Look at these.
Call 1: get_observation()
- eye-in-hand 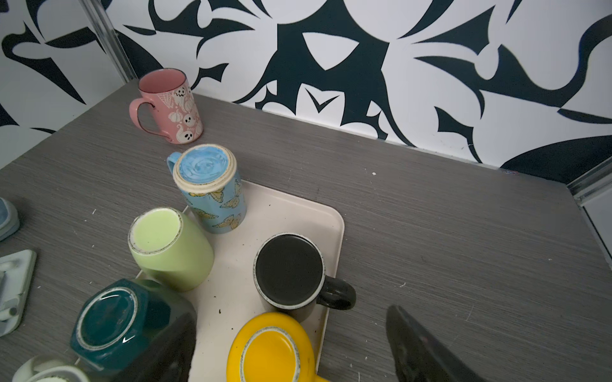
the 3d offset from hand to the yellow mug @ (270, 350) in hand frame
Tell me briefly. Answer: 2cm left, 12cm down and 5cm forward, relative to the hand.
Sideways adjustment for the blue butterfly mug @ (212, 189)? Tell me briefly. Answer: Something like 10cm left.
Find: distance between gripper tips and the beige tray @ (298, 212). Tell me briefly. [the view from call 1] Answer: Distance is 30cm.
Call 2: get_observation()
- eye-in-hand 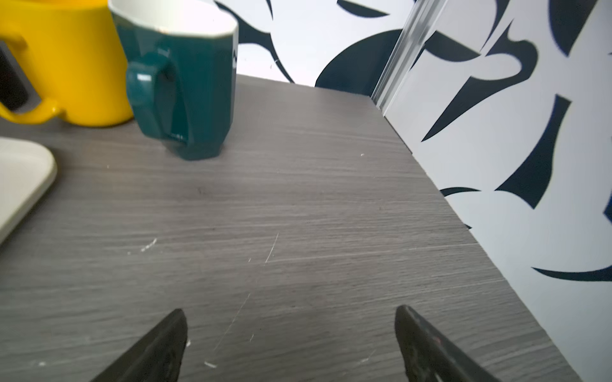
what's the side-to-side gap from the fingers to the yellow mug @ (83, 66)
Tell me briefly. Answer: I'd say 17cm left.
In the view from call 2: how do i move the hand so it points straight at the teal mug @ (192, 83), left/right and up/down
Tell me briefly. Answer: Shift 7cm left and 8cm up.
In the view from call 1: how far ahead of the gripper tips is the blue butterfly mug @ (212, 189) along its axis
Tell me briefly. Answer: Around 19cm to go.
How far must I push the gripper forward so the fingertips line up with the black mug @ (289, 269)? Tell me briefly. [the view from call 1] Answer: Roughly 11cm ahead of the tips.
